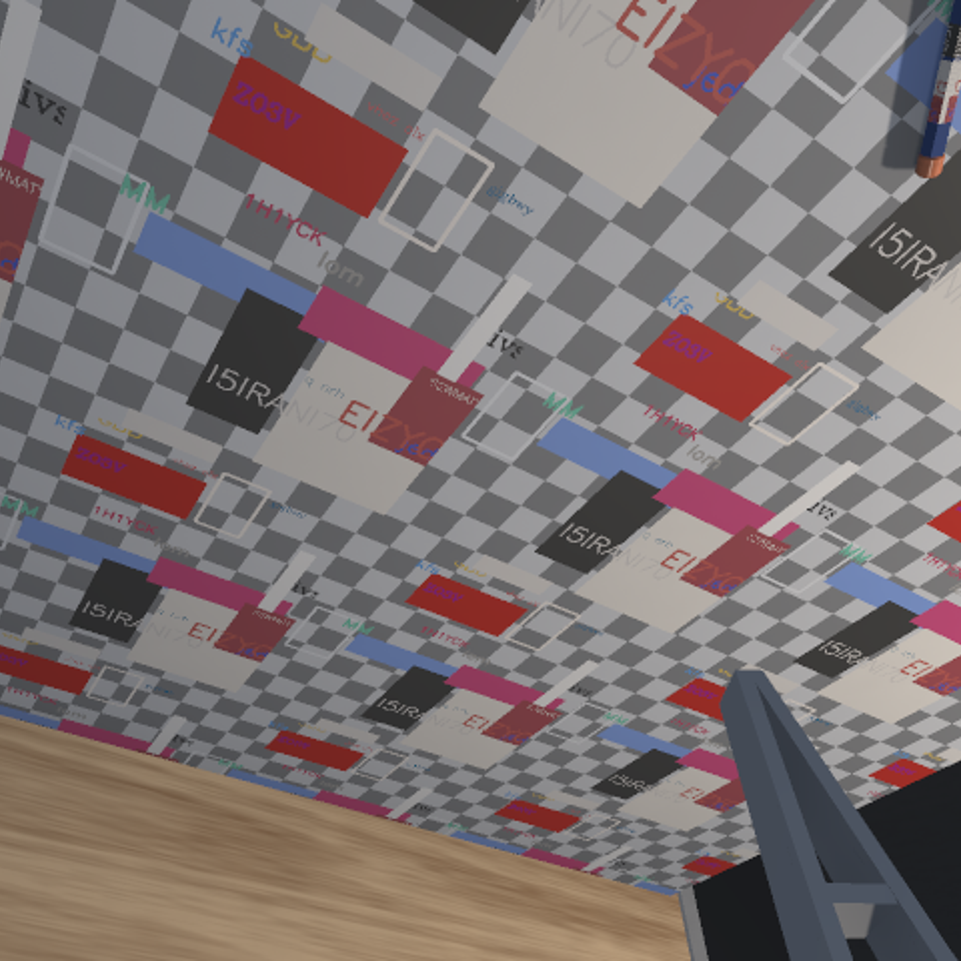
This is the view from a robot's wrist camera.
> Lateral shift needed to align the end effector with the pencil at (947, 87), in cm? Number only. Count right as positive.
22.6
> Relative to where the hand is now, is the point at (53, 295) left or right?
left
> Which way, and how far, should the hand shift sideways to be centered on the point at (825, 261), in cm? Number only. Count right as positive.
20.7
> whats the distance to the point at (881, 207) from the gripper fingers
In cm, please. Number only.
39.0
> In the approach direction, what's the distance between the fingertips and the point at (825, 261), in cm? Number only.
31.2
